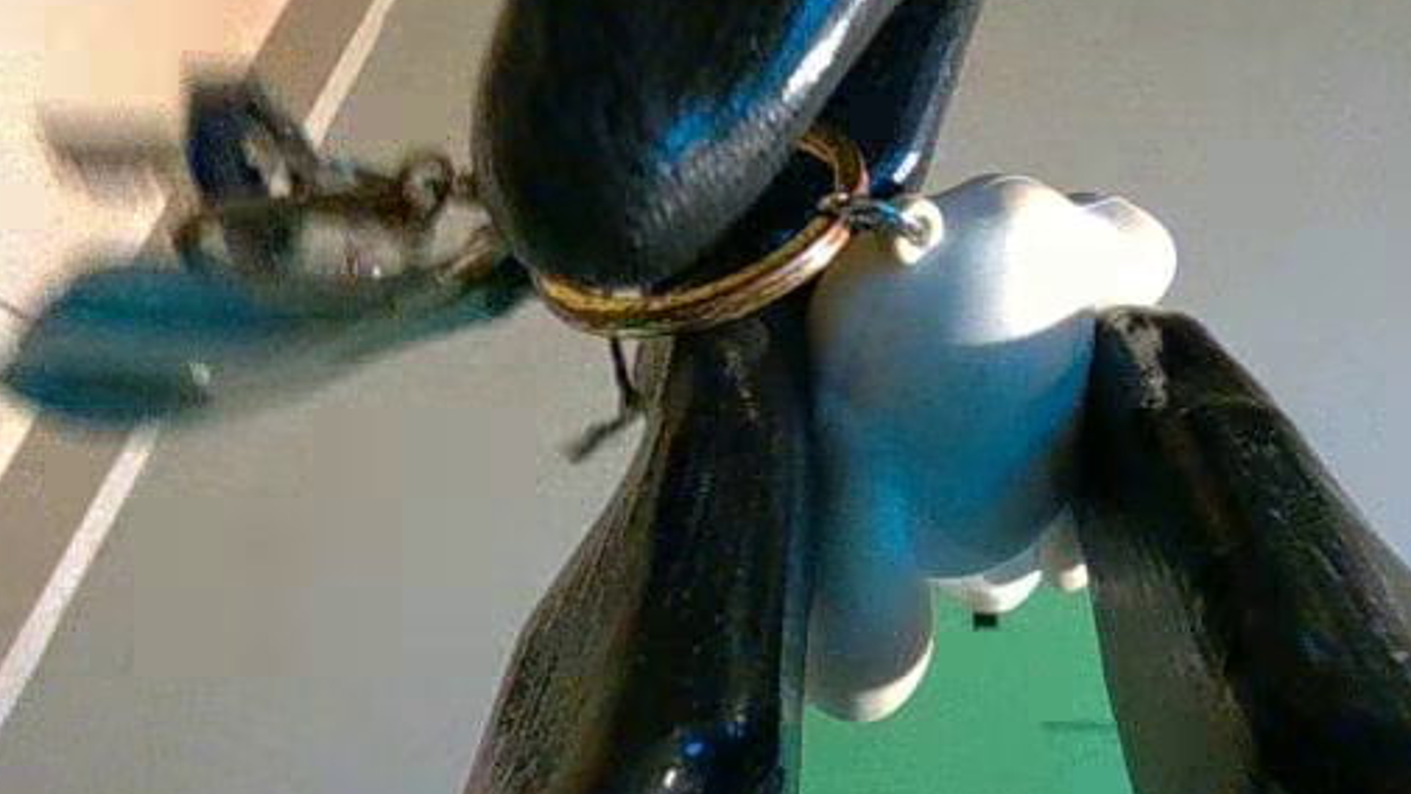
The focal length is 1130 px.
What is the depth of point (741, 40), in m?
0.069
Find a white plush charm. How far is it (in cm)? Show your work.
Location: (951, 336)
Opposite edges: (868, 718), (1025, 179)
Apparent size = sqrt((1025 - 868)^2 + (718 - 179)^2) = 561 px
Physical size ≈ 4.5 cm
Distance = focal length * physical size / apparent size = 1130 * 4.5 / 561 = 9.1 cm
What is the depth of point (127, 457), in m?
0.835
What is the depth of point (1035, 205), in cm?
8.9
